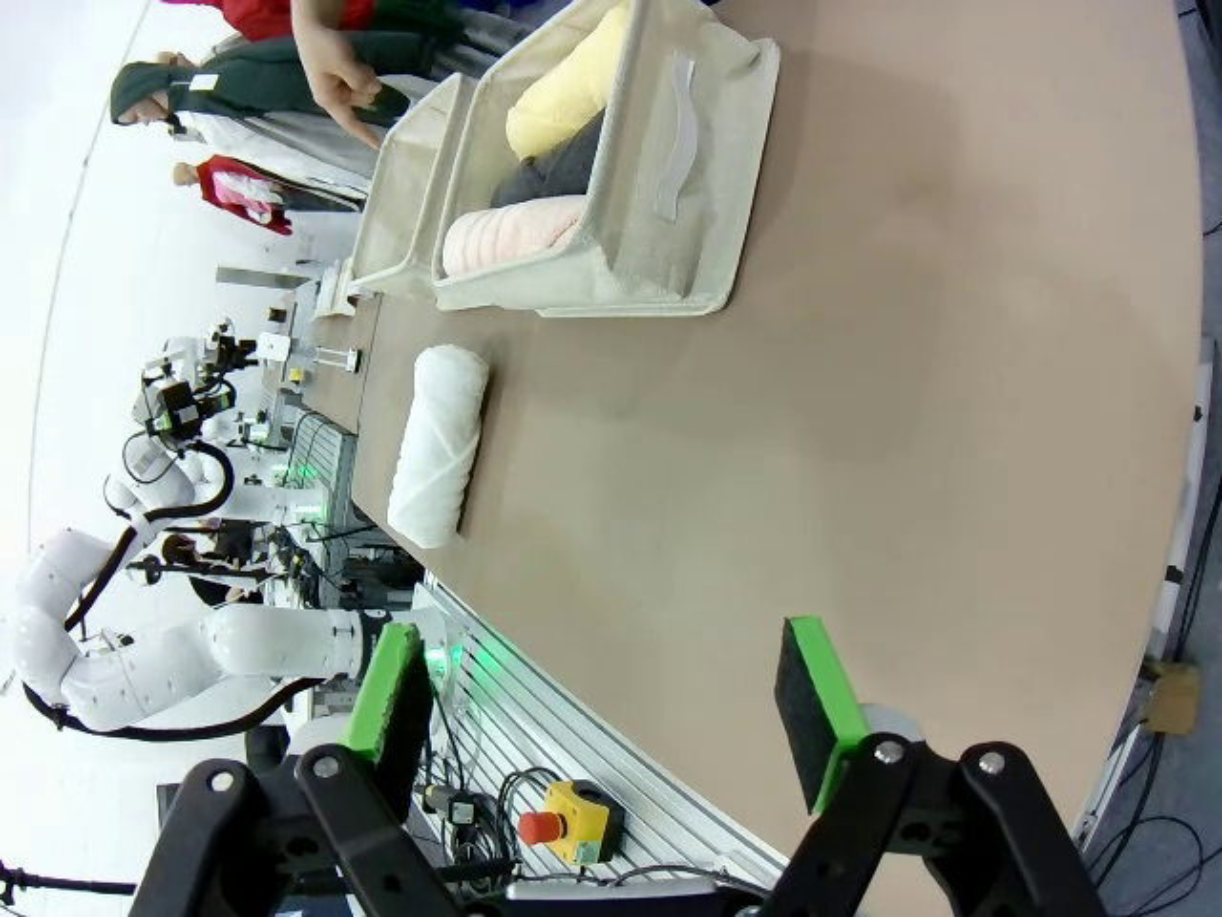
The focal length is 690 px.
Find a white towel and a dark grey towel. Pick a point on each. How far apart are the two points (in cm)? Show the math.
White towel: at (442, 446), depth: about 70.9 cm
Dark grey towel: at (537, 182), depth: about 53.5 cm
Difference in the image plane: about 24.1 cm
Depth difference = 70.9 - 53.5 = 17.4 cm
Total distance = sqrt(difference in the image plane^2 + depth difference^2) = sqrt(24.1^2 + 17.4^2) = 29.7 cm
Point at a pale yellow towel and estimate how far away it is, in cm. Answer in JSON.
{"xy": [564, 98], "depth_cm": 49.1}
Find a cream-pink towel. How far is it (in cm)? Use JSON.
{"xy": [512, 234], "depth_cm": 49.7}
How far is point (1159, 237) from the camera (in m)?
0.225
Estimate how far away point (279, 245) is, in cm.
459.8
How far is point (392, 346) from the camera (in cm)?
109.4
